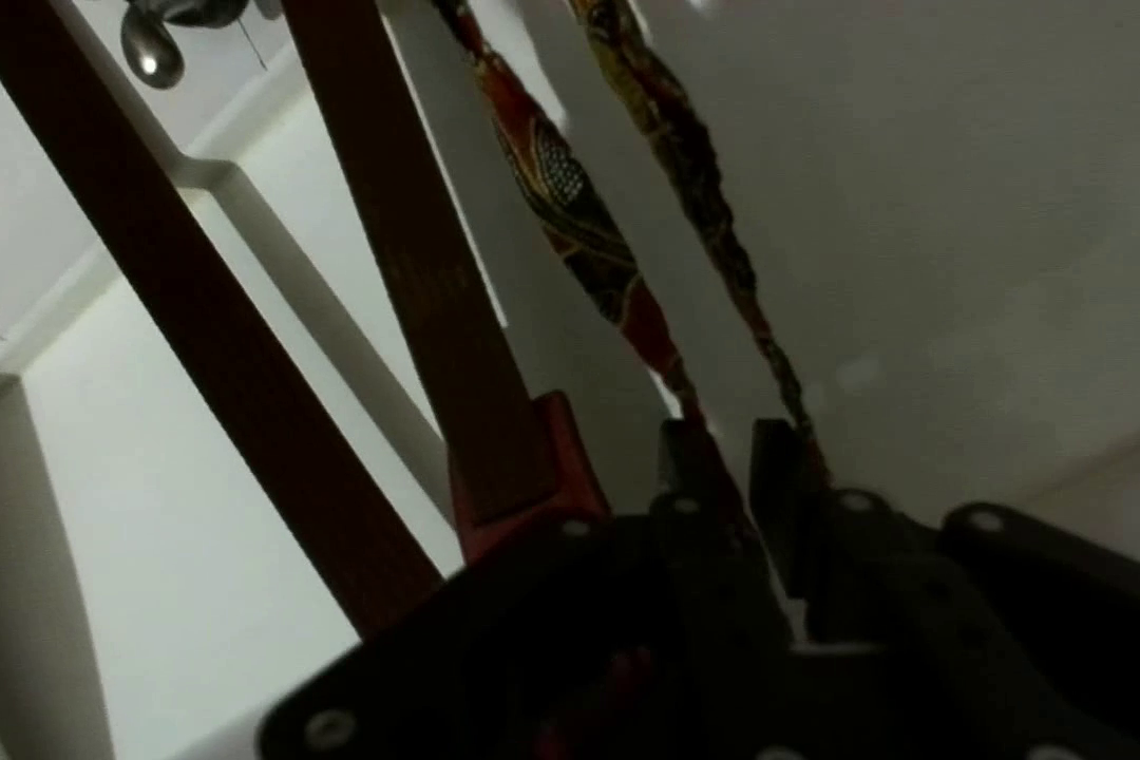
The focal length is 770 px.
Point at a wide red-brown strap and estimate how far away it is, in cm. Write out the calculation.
Location: (374, 566)
Opposite edges: (155, 322), (229, 272)
Apparent size = sqrt((229 - 155)**2 + (322 - 272)**2) = 89 px
Physical size ~ 2.5 cm
Distance from the camera = focal length * physical size / apparent size = 770 * 2.5 / 89 = 21.6 cm
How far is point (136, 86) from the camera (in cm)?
26.0
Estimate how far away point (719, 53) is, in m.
0.203
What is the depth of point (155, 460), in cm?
28.9
